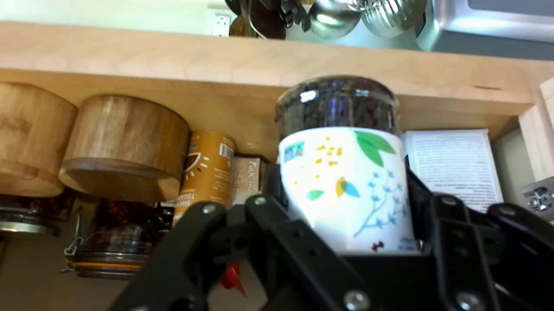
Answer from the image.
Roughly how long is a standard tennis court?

A standard tennis court is about 23.8 metres (78 feet) long.

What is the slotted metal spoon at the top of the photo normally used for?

It is used to lift or stir food while letting liquid drain away.

Say whether pixel (129, 68) is located less than 60 centimetres from the camera that shot this.

Yes

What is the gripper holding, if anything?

The gripper is holding a jar of dark contents with a white label decorated with leaves and flowers.

From this vantage point, how far off is the orange tube at (210, 164)? [cm]

30.0 centimetres

Out of pixel (389, 299) and the spot at (454, 168), which is closer in?

Pixel (389, 299)

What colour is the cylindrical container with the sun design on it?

Orange-brown

